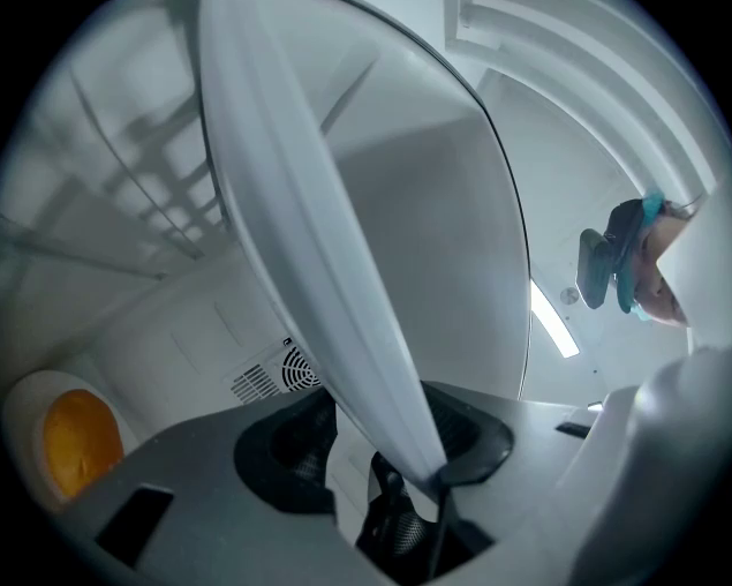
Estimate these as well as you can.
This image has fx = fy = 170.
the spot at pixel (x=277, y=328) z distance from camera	196 millimeters.
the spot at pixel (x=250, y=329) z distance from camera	179 millimeters.
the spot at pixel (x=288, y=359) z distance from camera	202 millimeters.
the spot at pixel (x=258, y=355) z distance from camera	183 millimeters.
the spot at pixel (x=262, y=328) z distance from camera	186 millimeters.
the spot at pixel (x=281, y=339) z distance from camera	199 millimeters.
